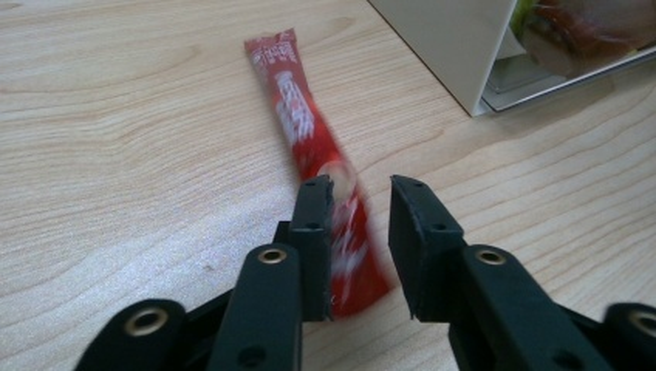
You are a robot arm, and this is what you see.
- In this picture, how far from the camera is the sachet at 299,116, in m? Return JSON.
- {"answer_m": 0.139}
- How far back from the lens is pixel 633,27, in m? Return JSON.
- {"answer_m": 0.119}
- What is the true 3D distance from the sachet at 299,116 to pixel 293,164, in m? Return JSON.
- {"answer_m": 0.021}
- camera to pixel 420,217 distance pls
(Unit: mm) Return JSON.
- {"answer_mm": 80}
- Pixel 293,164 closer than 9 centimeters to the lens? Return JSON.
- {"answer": false}
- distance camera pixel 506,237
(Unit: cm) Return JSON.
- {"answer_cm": 13.9}
